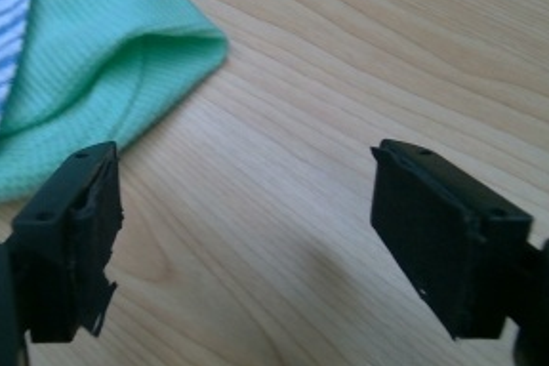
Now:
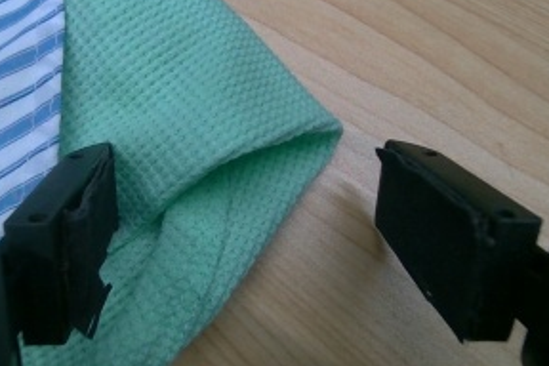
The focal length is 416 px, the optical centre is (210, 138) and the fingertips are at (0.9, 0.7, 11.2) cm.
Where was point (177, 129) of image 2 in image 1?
[104, 27]
